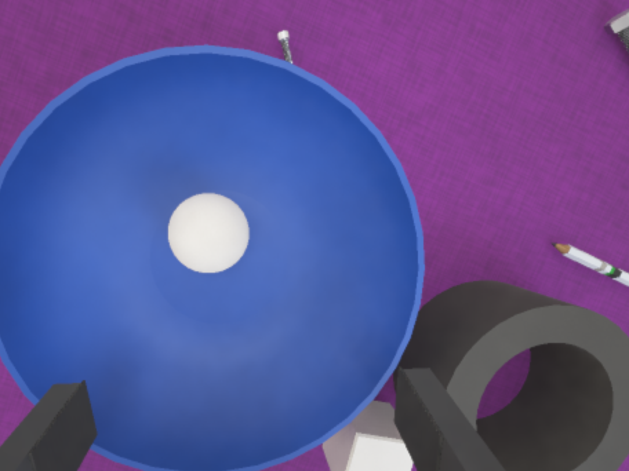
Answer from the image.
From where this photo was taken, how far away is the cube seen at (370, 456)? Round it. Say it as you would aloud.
Eighteen centimetres.
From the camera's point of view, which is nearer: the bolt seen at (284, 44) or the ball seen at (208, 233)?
The ball.
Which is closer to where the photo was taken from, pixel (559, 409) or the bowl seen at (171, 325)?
The bowl seen at (171, 325).
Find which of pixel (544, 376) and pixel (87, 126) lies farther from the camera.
Pixel (544, 376).
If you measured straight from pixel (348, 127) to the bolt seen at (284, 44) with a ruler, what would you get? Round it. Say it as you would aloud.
Seven centimetres.
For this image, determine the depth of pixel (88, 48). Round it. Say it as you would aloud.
Fifteen centimetres.
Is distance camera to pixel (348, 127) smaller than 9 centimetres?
Nope.
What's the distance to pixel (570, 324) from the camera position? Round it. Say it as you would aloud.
Eighteen centimetres.
